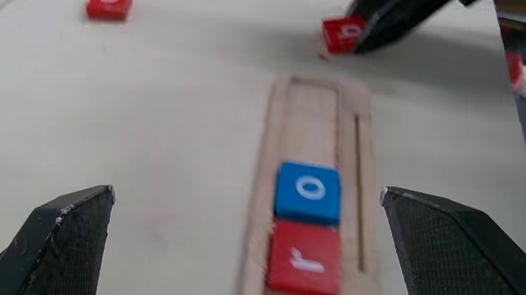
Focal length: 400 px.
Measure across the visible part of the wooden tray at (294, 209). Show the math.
True span ≈ 5.9 cm
Edge pixels: (250, 204), (370, 218)
Span in pixels = √((370 - 250)² + (218 - 204)²) = 121 px
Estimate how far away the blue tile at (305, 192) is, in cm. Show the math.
True span ≈ 3.1 cm
Edge pixels: (277, 189), (339, 197)
Span in pixels = √((339 - 277)² + (197 - 189)²) = 63 px
Distance from the camera = focal length · true span / span in pixels = 400 · 3.1 / 63 = 19.7 cm
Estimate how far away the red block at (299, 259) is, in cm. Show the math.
True span ≈ 3.0 cm
Edge pixels: (270, 255), (339, 265)
Span in pixels = √((339 - 270)² + (265 - 255)²) = 70 px
Distance from the camera = focal length · true span / span in pixels = 400 · 3.0 / 70 = 17.1 cm
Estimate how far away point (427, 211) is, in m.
0.083
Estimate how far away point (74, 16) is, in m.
0.306
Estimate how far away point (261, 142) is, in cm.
22.9
